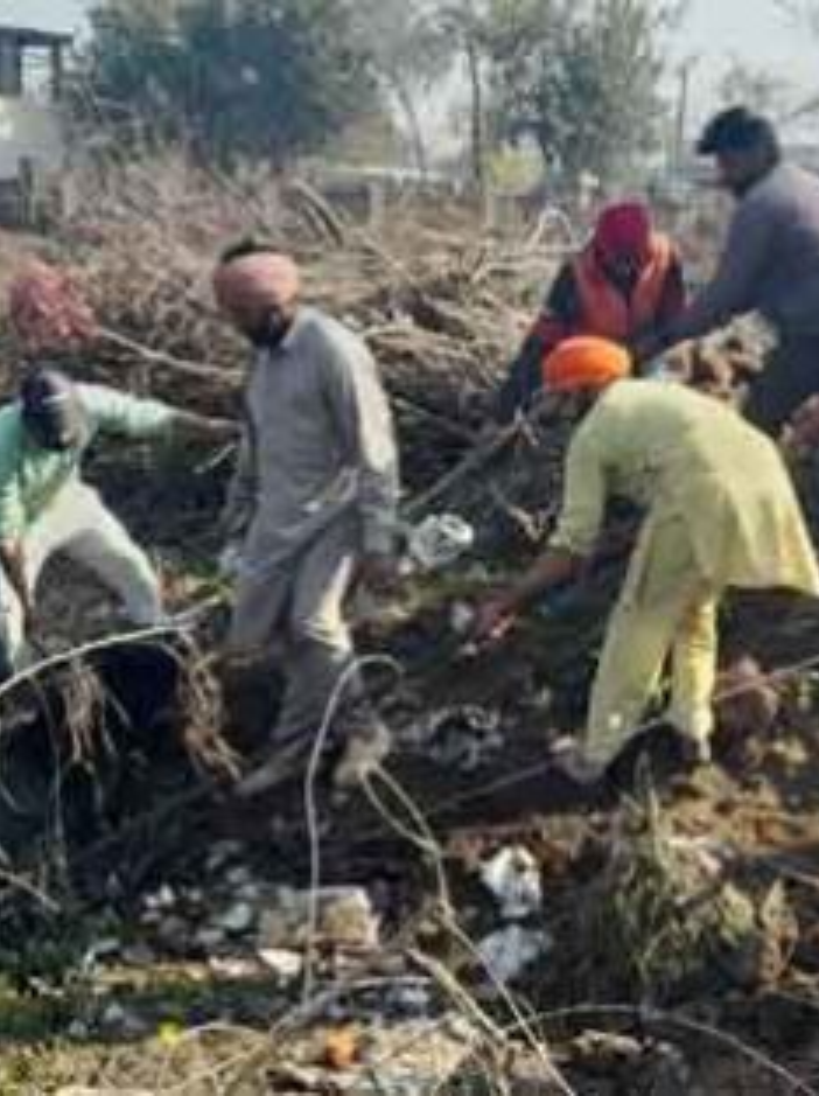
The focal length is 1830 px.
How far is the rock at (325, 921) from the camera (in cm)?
476.2
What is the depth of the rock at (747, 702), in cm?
538.7
